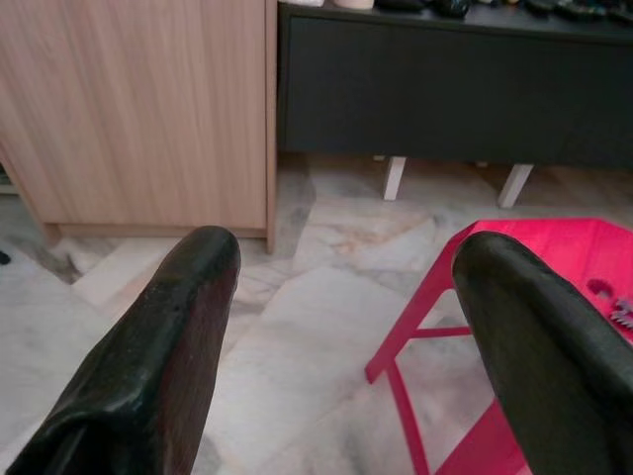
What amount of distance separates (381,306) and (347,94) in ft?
1.74

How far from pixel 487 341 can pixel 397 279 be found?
993 millimetres

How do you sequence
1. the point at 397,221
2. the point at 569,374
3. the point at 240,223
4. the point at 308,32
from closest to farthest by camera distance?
the point at 569,374
the point at 308,32
the point at 240,223
the point at 397,221

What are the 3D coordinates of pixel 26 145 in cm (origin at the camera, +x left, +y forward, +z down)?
(62.3, 83.2, -19.2)

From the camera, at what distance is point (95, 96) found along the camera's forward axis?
30.17 inches

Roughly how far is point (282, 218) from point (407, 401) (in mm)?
677

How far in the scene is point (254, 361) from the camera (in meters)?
0.85

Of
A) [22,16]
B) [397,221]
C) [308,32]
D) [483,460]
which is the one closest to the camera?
[483,460]

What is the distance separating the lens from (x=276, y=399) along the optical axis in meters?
0.80

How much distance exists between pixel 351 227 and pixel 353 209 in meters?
0.09

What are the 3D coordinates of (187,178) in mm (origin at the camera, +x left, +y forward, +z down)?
(304, 907, -132)

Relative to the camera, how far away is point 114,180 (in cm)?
90.1

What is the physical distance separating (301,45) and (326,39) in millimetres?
59

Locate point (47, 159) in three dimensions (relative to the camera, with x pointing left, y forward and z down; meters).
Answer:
(0.593, 0.856, -0.167)

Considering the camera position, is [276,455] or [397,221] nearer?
[276,455]

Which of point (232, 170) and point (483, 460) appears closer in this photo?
point (483, 460)

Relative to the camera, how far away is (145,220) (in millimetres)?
984

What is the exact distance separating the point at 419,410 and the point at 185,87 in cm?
79.5

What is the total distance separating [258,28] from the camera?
0.70 m

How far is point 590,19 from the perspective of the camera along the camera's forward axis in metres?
1.00

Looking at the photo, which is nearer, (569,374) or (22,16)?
(569,374)

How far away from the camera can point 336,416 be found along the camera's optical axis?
2.565 ft

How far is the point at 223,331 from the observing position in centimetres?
9.9
